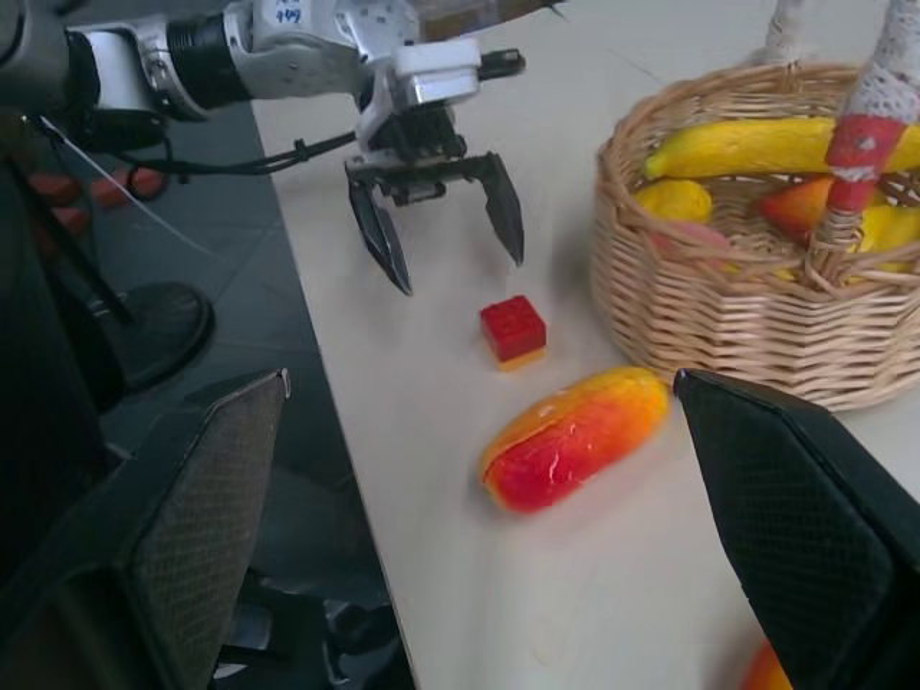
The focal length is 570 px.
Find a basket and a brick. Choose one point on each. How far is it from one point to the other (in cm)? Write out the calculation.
Basket: pixel (746, 324), depth ≈ 25.8 cm
Brick: pixel (513, 332), depth ≈ 32.6 cm
Difference in the image plane ≈ 10.0 cm
Depth difference = 32.6 - 25.8 = 6.8 cm
Distance = √(difference in the image plane² + depth difference²) = √(10.0² + 6.8²) = 12.1 cm
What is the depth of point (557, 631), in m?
0.245
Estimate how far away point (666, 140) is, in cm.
35.7
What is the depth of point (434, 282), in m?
0.394
